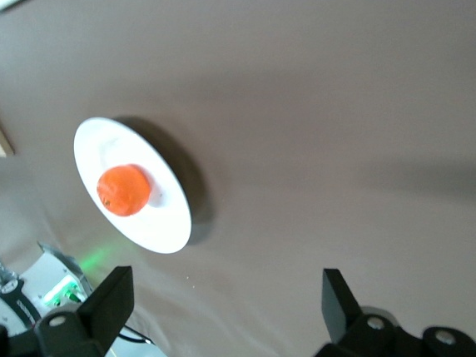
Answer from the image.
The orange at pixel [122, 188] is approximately 0.07 m in width.
